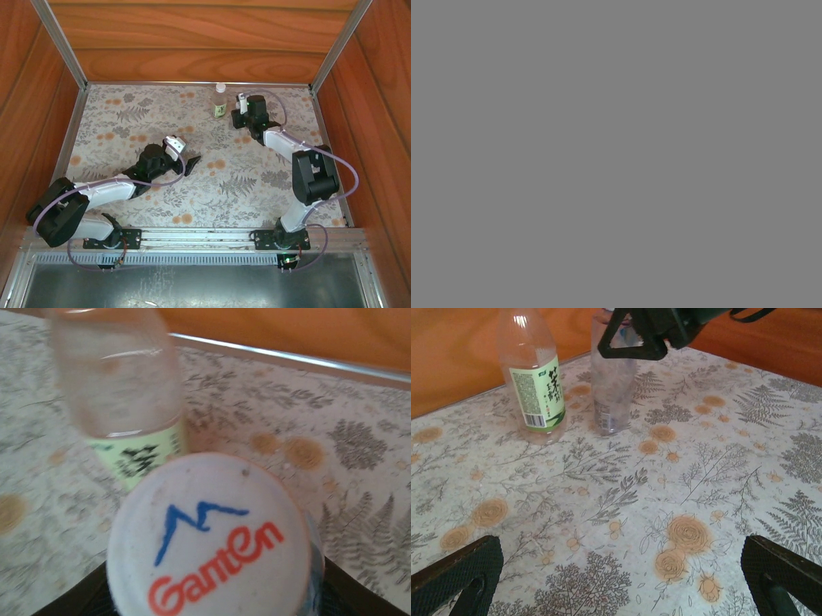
**Question:** From the camera, how far is point (32, 537)? Measure in cm.
**Answer:** 22.9 cm

**Question:** Can you measure point (104, 539) to point (316, 513)? Measure in cm.
**Answer:** 18.9 cm

**Question:** Depth of point (112, 426) from the viewer? Measure in cm.
**Answer:** 13.2 cm

